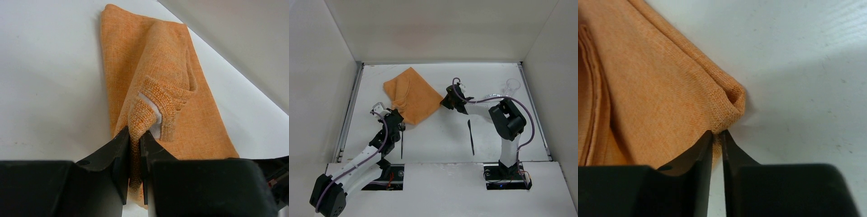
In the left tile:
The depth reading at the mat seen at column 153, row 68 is 21.0 centimeters.
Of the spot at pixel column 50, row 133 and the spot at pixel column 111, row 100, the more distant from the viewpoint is the spot at pixel column 111, row 100.
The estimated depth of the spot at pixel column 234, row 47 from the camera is 54.3 centimeters.
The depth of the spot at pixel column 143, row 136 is 12.0 centimeters.
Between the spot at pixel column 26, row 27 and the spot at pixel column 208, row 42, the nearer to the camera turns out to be the spot at pixel column 26, row 27.
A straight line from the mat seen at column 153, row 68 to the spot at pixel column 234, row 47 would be 45.0 centimeters long.
